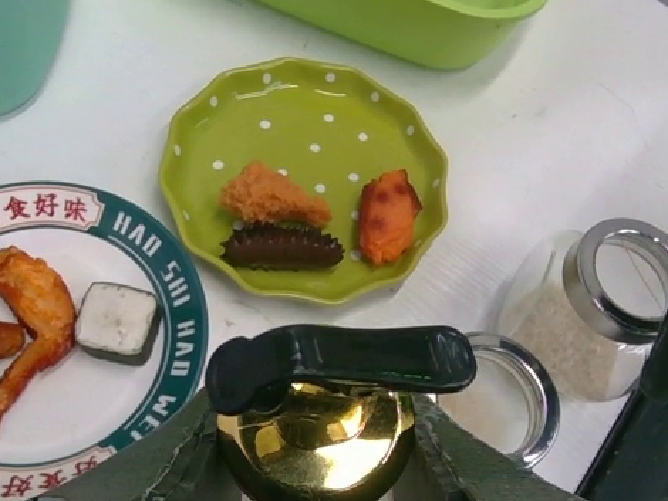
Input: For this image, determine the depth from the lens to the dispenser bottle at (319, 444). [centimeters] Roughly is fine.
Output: 11 centimetres
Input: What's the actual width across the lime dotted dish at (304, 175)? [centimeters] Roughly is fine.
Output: 19 centimetres
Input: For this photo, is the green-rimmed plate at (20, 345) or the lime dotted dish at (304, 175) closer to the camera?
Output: the green-rimmed plate
